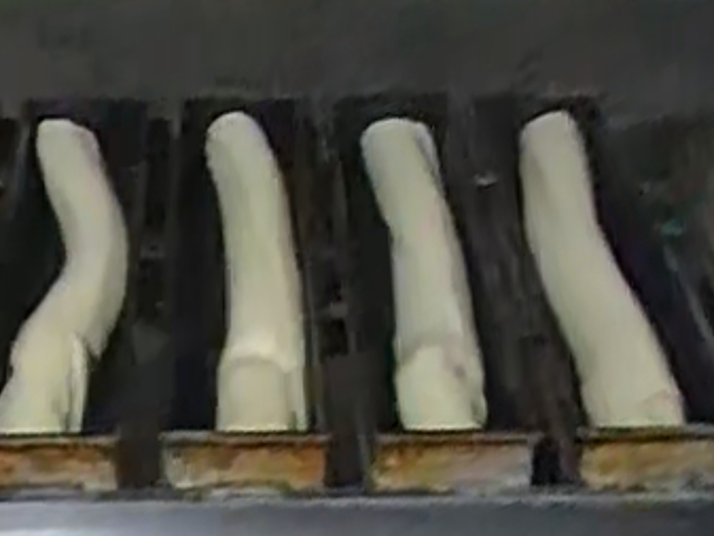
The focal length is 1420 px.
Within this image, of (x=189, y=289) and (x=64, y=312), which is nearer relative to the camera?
(x=64, y=312)

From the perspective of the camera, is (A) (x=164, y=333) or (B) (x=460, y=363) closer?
(B) (x=460, y=363)

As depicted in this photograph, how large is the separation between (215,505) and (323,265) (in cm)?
34.1

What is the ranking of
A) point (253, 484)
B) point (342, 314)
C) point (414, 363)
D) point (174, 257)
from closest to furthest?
point (253, 484)
point (414, 363)
point (174, 257)
point (342, 314)

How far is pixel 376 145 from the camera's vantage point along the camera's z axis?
108.4 centimetres

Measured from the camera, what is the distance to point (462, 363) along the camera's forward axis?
0.818 metres

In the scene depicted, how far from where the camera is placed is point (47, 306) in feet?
2.802

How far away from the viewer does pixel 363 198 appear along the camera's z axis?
107.6 cm

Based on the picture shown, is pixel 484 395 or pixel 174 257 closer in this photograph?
pixel 484 395

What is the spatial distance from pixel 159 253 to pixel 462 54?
1.079 ft

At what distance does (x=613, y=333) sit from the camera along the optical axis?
0.856 metres

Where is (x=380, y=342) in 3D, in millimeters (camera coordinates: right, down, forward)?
(18, 58, 1114)

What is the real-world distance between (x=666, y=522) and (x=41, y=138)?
0.487m

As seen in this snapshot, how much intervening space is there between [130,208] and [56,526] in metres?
0.226

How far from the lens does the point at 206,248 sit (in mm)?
966

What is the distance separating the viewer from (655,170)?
1.064 metres

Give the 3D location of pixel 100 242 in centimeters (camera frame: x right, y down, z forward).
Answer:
(-16.0, -1.6, 87.9)

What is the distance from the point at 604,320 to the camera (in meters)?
0.881

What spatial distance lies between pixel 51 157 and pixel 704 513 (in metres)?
0.503

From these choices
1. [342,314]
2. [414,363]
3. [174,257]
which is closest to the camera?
[414,363]

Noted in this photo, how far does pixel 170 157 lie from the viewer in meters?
0.928

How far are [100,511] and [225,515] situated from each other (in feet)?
0.223

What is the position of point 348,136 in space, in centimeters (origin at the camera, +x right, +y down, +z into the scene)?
(-0.7, -9.8, 106.7)
